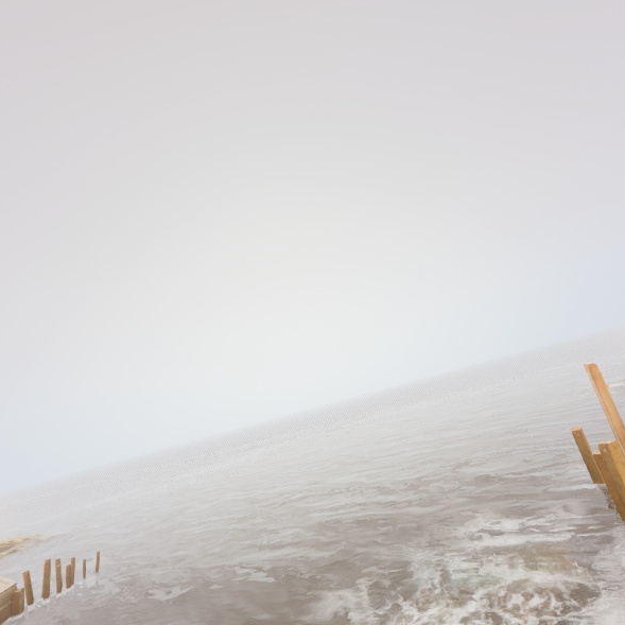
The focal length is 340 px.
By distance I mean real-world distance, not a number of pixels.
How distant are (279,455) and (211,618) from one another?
52.8 m

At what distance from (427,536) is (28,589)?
21.2m

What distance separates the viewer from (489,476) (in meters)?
22.2

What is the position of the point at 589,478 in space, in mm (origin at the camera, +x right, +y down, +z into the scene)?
(14488, 8772, 18063)

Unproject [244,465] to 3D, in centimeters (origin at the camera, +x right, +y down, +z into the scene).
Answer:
(-1303, 2946, 6443)

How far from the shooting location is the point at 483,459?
26.4 m

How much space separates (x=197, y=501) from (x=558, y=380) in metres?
66.2

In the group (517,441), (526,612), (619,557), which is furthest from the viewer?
(517,441)

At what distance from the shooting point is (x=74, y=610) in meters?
18.4

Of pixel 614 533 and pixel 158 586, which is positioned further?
pixel 158 586

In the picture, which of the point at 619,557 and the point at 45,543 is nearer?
the point at 619,557

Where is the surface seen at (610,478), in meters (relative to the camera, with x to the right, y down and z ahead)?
(10.46, 5.88, 12.13)

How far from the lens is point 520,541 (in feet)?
45.1

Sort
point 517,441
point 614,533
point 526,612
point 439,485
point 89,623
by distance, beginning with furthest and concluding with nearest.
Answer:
point 517,441 > point 439,485 > point 89,623 > point 614,533 > point 526,612

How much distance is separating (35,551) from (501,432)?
49.0m

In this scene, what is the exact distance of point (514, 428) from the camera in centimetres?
3462

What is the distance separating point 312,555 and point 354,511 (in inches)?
221

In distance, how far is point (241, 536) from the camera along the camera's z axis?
23.5m

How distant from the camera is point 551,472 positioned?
20.2 meters

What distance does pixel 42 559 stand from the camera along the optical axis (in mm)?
31977

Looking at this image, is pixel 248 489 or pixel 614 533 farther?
pixel 248 489

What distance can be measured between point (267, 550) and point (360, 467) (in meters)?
17.6

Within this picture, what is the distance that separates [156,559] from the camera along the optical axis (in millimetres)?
23259
